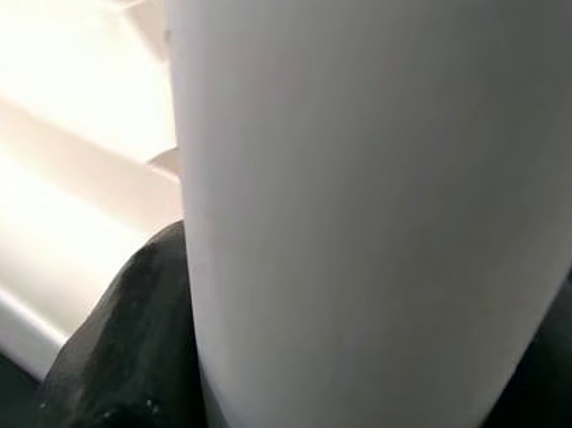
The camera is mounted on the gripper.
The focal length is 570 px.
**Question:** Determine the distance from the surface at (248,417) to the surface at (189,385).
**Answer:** 7 millimeters

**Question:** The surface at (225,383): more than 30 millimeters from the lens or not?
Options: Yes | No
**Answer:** Yes

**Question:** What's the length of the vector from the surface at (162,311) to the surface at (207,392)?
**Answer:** 11 millimeters

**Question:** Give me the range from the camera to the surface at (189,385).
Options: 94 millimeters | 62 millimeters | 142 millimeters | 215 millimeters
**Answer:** 62 millimeters

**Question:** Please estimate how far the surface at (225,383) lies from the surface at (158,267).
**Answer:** 15 millimeters

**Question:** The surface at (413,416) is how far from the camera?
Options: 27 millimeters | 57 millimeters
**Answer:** 57 millimeters

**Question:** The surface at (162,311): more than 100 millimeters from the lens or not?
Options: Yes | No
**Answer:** No

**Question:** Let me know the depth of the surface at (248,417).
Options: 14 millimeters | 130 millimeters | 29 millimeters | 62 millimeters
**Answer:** 62 millimeters

